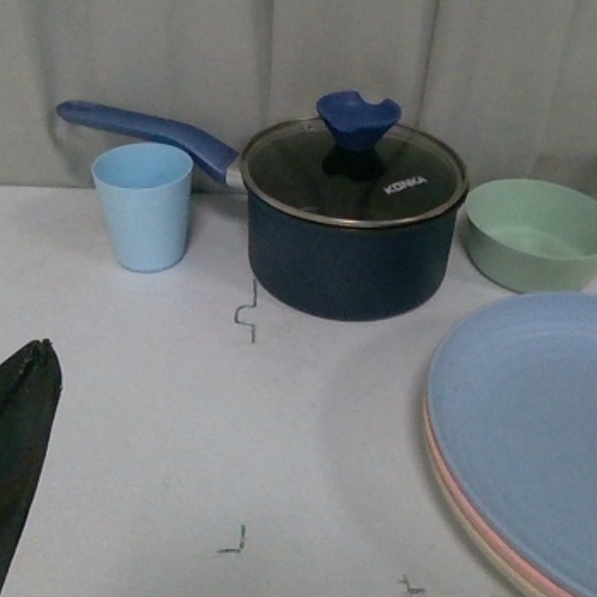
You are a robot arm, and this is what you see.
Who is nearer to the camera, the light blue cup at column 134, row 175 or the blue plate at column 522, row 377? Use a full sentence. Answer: Comparing the light blue cup at column 134, row 175 with the blue plate at column 522, row 377, the nearer to the camera is the blue plate.
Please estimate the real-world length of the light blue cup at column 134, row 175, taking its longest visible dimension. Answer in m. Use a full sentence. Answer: At full length, the light blue cup at column 134, row 175 measures close to 0.102 m.
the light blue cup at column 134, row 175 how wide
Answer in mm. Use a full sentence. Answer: The light blue cup at column 134, row 175 has a width of 64 mm.
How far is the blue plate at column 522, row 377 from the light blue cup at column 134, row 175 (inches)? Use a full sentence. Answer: A straight line from the blue plate at column 522, row 377 to the light blue cup at column 134, row 175 would be 12.8 in long.
